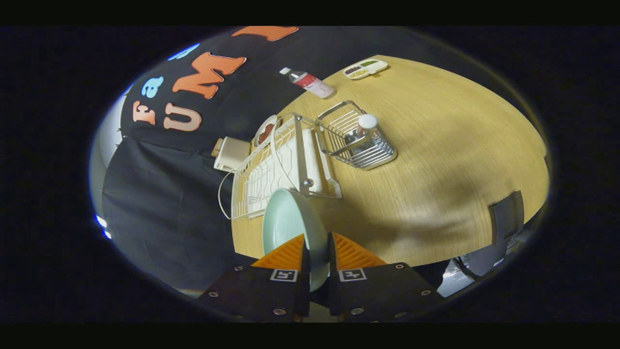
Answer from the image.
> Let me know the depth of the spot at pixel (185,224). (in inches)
32.5
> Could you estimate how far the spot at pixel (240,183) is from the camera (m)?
0.699
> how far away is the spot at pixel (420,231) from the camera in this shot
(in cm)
17.5
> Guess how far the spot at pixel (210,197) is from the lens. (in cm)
104.3
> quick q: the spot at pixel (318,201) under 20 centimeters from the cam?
nope
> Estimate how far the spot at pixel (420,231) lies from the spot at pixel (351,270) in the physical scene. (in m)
0.164
